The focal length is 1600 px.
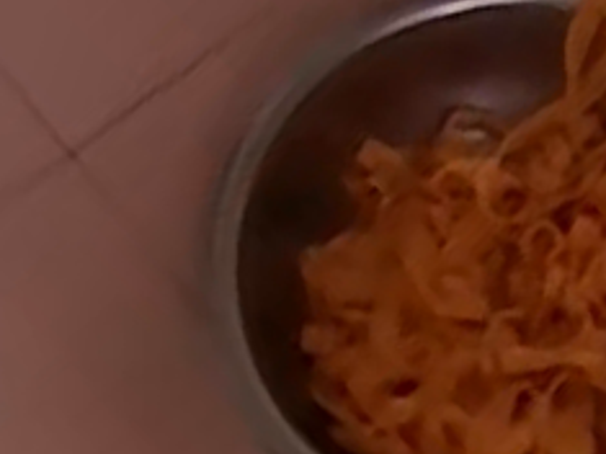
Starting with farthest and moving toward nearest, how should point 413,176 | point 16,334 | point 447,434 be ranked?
point 16,334
point 413,176
point 447,434

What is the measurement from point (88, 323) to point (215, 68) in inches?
11.98

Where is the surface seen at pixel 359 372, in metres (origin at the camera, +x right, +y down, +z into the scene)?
(0.051, 0.131, 1.445)

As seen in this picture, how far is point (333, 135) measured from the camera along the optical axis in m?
1.499

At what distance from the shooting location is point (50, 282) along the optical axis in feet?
5.569

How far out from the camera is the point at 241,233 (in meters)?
1.493

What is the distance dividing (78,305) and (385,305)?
38.4cm

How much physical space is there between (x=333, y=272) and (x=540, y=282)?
0.626ft

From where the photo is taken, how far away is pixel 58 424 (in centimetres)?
173.3

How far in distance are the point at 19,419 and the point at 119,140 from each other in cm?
31.4

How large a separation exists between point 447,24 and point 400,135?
0.404ft

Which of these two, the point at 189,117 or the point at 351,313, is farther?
the point at 189,117

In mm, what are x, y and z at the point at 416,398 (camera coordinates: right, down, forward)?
(100, 151, 1414)

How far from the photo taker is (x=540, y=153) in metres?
1.507

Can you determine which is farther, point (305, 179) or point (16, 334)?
point (16, 334)

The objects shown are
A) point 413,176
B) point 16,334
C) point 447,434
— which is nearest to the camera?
point 447,434

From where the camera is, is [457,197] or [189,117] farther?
[189,117]

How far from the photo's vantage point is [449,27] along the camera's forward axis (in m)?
1.468

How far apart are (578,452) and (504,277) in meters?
0.183

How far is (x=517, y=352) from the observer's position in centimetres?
142.5

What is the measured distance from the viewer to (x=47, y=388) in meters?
1.726

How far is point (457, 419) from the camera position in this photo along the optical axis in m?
1.394

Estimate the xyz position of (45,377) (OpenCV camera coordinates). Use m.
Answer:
(-0.267, 0.157, 1.723)
